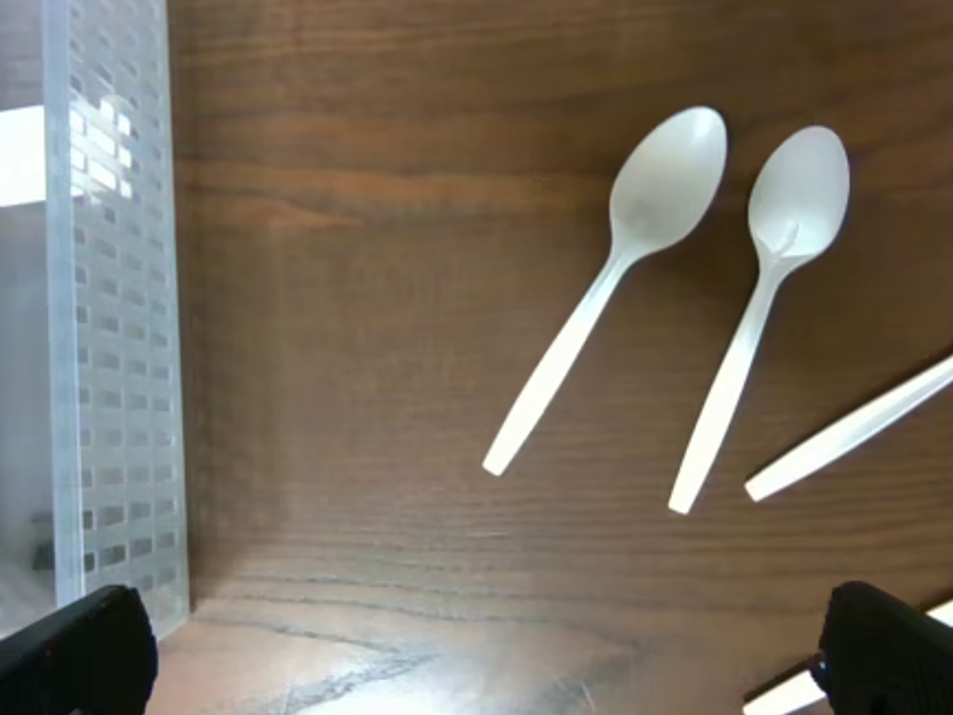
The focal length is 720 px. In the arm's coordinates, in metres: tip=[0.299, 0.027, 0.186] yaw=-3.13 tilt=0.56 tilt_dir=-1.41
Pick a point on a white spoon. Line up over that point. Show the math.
White spoon: at (667, 179)
Where the gripper would land: (519, 527)
Error right in the picture ≈ 0.059 m
Error up in the picture ≈ 0.139 m
Picture right, in the arm's axes = (cos(yaw), sin(yaw)) = (cos(-3.13), sin(-3.13)) = (-1.000, -0.012)
Picture up, in the arm's axes = (-sin(yaw), cos(yaw)) = (0.012, -1.000)
Move = error right × picture right + error up × picture up = 0.059 × (-1.000, -0.012) + 0.139 × (0.012, -1.000) = (-0.057, -0.140) m
New position = tip + move = (0.299, 0.027) + (-0.057, -0.140) = (0.242, -0.113) m
Length of the move = √((-0.057)² + (-0.140)²) = 0.151 m
Lined up before the move (within 0.02 m)? 0.151 ≥ 0.02, so no
